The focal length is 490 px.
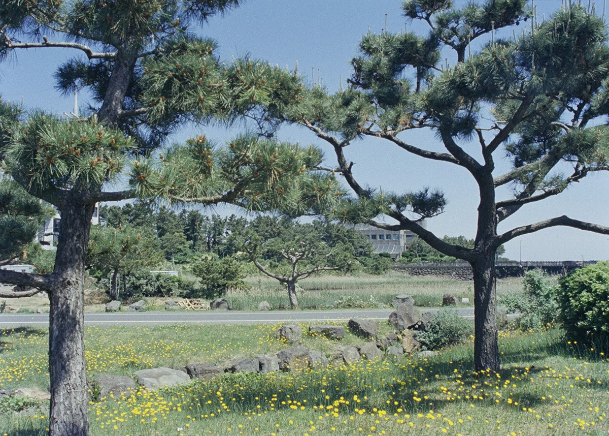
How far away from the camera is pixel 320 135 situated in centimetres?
798

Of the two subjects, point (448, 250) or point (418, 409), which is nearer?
point (418, 409)

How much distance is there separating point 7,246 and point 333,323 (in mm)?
8500

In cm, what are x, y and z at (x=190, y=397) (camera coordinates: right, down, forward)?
(-169, 264, 720)

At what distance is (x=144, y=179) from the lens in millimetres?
3742

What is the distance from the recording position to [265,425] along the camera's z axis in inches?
206

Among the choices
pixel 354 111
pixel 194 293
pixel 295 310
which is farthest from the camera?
pixel 194 293

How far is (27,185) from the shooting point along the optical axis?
409 centimetres

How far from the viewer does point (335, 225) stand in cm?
779

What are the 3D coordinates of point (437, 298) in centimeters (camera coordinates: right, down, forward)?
(591, 356, 2172)

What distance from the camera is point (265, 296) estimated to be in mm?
22688

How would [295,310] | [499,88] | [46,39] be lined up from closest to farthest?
1. [46,39]
2. [499,88]
3. [295,310]

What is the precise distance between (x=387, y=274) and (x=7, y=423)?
1370 inches

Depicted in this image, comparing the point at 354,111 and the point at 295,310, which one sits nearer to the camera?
the point at 354,111

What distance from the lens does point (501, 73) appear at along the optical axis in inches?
232

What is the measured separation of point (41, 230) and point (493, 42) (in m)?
9.96

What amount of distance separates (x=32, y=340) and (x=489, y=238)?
11.3 m

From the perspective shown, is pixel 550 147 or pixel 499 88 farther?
pixel 550 147

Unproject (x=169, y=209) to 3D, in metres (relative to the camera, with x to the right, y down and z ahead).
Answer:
(-1.13, -0.07, 4.10)

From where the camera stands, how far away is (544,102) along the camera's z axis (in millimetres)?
7238

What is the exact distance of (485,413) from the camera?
5.23 m

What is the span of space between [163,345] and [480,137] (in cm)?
854

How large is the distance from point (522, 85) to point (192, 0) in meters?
4.04
